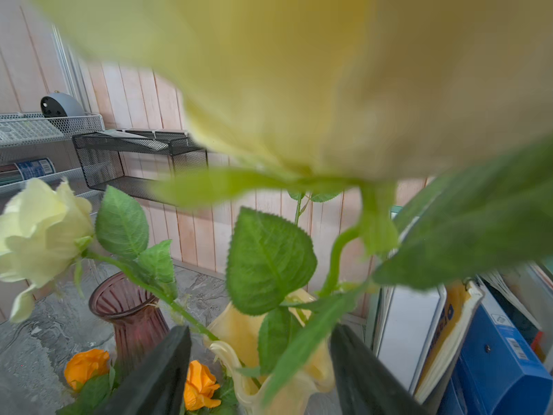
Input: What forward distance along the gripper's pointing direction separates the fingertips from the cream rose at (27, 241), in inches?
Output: 2 in
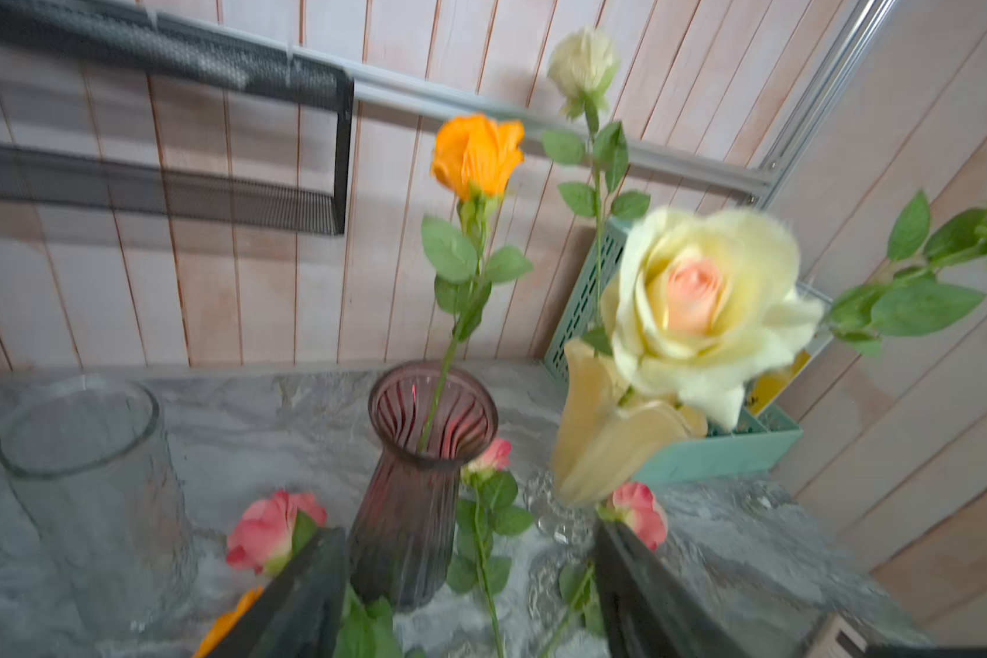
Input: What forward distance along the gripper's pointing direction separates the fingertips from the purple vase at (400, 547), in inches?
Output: 6 in
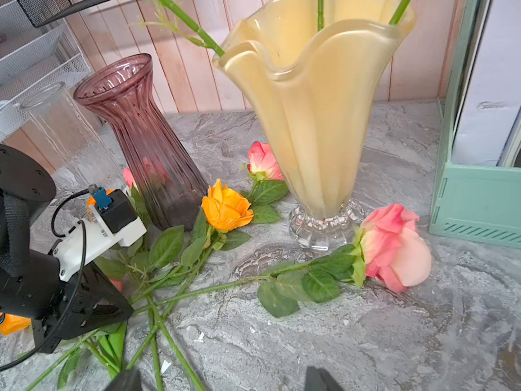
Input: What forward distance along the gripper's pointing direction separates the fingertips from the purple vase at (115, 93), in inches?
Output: 10 in
